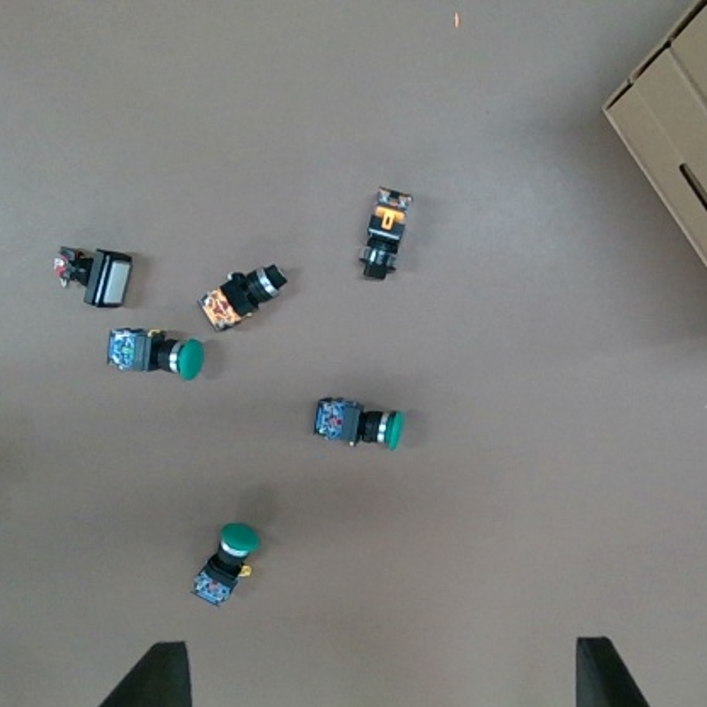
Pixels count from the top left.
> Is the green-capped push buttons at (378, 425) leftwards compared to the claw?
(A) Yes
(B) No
(A) Yes
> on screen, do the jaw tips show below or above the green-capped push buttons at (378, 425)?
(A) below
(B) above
(A) below
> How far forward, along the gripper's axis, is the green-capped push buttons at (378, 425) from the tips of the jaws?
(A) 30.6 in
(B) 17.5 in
(B) 17.5 in
